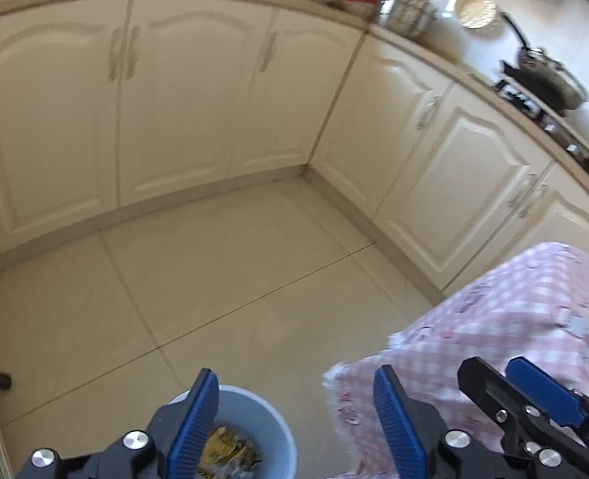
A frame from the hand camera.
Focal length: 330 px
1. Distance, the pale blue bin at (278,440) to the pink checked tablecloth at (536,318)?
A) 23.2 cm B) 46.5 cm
B
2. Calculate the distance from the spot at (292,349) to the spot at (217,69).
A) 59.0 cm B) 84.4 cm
B
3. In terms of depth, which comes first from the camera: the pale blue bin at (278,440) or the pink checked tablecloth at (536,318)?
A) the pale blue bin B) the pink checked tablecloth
B
